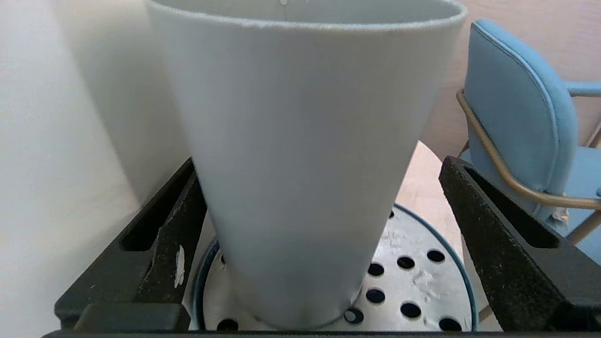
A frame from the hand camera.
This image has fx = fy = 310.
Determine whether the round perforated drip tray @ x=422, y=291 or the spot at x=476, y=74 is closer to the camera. round perforated drip tray @ x=422, y=291
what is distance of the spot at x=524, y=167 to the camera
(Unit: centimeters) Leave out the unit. 55.6
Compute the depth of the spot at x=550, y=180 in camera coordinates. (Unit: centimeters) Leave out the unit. 51.8
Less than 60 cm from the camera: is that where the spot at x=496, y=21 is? Nope.
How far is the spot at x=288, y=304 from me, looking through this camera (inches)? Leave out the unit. 4.7
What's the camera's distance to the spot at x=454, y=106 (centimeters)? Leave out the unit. 105.5
